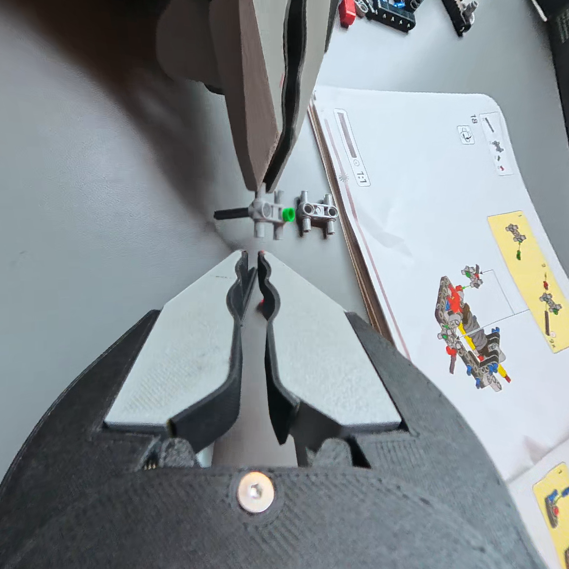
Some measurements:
- What's the z-distance of pixel (200, 213) from the camera? Reply in plain English.
- I'd say 15.3 cm.
- Given pixel (462, 281) and pixel (537, 120), return the one farther from the camera. Reply in plain English.
- That would be pixel (537, 120).
- Is pixel (284, 322) nearer than 19 cm to the camera or not? True or false?
- true
- From this vantage point, how far off is pixel (473, 170)? Reply in plain English.
- It's roughly 25.5 cm from the lens.
- distance camera pixel (174, 267)
Reply in plain English.
- Around 14.3 cm.
- From where this photo was taken, how far away is pixel (379, 190)? Reply in plain English.
- 20.4 cm or so.
